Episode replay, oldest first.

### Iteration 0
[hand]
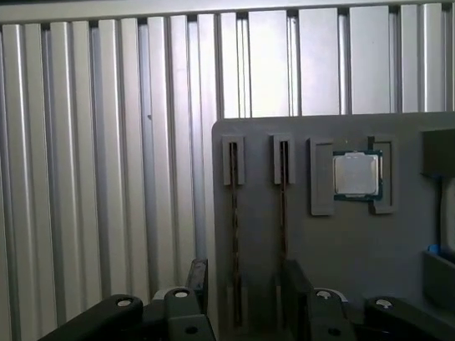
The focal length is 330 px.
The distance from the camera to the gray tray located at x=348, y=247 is 25.6 centimetres.
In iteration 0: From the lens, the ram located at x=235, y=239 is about 25.5 centimetres away.

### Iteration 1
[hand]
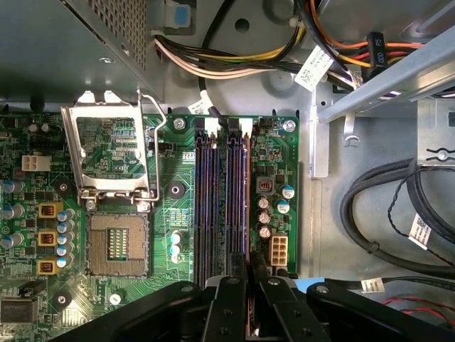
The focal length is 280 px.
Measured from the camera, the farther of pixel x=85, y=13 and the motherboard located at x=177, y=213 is the motherboard located at x=177, y=213.
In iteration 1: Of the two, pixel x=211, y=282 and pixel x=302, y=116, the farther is pixel x=302, y=116.
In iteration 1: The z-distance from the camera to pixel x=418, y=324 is 8.0 centimetres.
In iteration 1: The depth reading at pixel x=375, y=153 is 19.8 centimetres.
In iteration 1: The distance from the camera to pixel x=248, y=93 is 19.5 centimetres.
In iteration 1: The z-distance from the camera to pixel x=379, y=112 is 16.9 centimetres.
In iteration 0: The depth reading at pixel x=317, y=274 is 25.7 centimetres.
